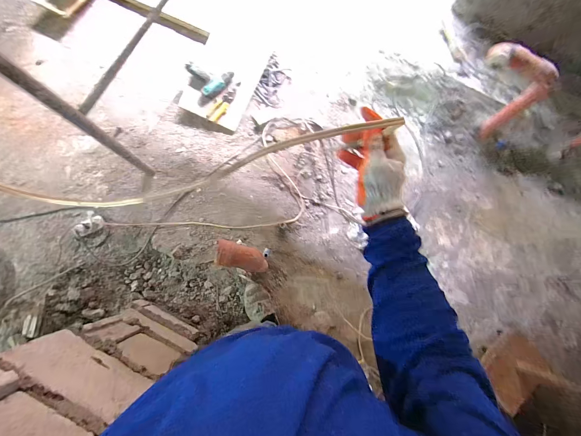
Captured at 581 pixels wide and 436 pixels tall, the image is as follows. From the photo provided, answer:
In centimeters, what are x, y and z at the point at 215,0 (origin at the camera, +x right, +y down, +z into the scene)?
(-37.8, -109.0, 139.4)

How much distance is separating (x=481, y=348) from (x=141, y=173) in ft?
5.85

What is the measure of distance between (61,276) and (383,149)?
1.41 metres

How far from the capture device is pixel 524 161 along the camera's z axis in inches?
57.36

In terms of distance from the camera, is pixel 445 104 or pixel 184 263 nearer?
pixel 184 263

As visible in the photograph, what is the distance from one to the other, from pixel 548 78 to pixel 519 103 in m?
0.23

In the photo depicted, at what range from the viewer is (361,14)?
58.91 inches

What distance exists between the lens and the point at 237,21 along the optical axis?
137.0cm

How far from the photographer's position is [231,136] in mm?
1330

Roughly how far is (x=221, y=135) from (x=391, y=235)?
1.12 m

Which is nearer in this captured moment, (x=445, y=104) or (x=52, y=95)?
(x=52, y=95)

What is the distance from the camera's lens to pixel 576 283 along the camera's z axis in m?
1.36

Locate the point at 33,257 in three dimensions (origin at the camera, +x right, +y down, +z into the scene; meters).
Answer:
(-1.116, 0.173, 1.206)

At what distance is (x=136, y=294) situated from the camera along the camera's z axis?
1224 mm

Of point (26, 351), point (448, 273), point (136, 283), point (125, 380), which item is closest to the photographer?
point (26, 351)

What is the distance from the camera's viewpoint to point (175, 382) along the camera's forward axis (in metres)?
0.37

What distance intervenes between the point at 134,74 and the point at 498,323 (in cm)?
211.8

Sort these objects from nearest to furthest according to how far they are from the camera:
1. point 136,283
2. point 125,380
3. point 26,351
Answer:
point 26,351 < point 125,380 < point 136,283

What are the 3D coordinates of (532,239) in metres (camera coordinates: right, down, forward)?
(1.249, 0.109, 1.437)

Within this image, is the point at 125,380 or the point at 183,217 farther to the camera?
the point at 183,217

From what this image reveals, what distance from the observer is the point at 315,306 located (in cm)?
130.8

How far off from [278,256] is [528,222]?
1323 millimetres

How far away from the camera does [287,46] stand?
54.88 inches
